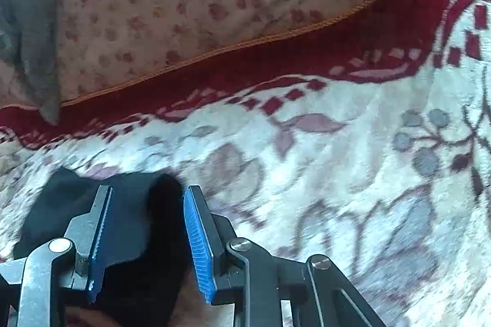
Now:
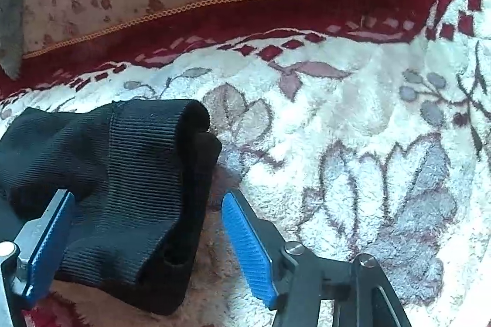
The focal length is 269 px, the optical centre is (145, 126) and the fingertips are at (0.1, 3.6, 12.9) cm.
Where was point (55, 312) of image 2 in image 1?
out of view
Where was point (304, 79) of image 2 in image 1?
[298, 135]
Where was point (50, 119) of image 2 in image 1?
[76, 182]
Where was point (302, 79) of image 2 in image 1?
[296, 136]
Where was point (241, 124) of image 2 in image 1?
[235, 185]
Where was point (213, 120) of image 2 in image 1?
[209, 183]
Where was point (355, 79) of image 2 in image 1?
[348, 131]
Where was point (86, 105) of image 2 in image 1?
[113, 160]
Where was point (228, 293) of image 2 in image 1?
out of view
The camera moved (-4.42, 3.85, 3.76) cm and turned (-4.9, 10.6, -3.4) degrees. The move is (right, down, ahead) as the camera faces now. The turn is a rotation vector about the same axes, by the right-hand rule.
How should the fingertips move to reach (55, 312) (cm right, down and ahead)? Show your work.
In image 1: out of view, so can't triangulate
Estimated depth ≈ 18.5 cm
Right of the camera ≈ -7.9 cm
Down from the camera ≈ 16.4 cm
Offset = (right, down, depth) - fingertips = (-7.9, 16.4, 18.5) - (0.1, 3.6, 12.9) = (-8.0, 12.8, 5.6) cm
Is that point where the fingertips would close? no
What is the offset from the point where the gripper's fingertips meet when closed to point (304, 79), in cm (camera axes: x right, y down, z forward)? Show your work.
In image 1: (298, 135)
Lens distortion: too large to triangulate
Estimated depth ≈ 21.2 cm
Right of the camera ≈ 14.5 cm
Down from the camera ≈ -4.3 cm
Offset = (right, down, depth) - fingertips = (14.5, -4.3, 21.2) - (0.1, 3.6, 12.9) = (14.4, -7.9, 8.3) cm
Is that point where the fingertips would close? no
